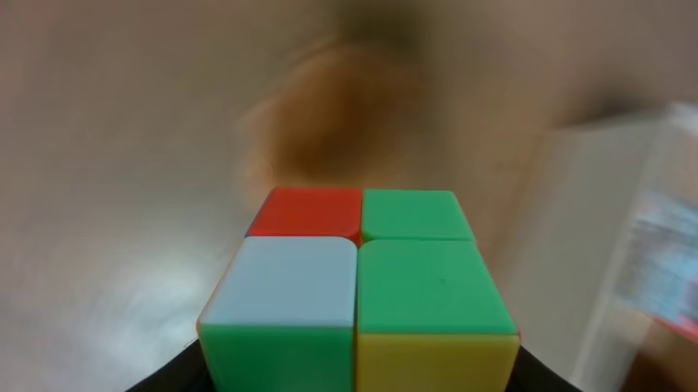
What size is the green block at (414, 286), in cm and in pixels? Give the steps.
Actual size ≈ 2.4 cm
Endpoints: (358, 286), (494, 287)
Size in pixels = sqrt((494 - 358)^2 + (287 - 286)^2) = 136 px
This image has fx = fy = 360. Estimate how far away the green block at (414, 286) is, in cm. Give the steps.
Distance from the camera = focal length * actual size / size in pixels = 360 * 2.4 / 136 = 6.4 cm
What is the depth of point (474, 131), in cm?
30.2
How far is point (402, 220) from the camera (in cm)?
8.1
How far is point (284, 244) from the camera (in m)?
0.073
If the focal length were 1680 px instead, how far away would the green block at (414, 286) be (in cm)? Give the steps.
Distance from the camera = focal length * actual size / size in pixels = 1680 * 2.4 / 136 = 29.6 cm
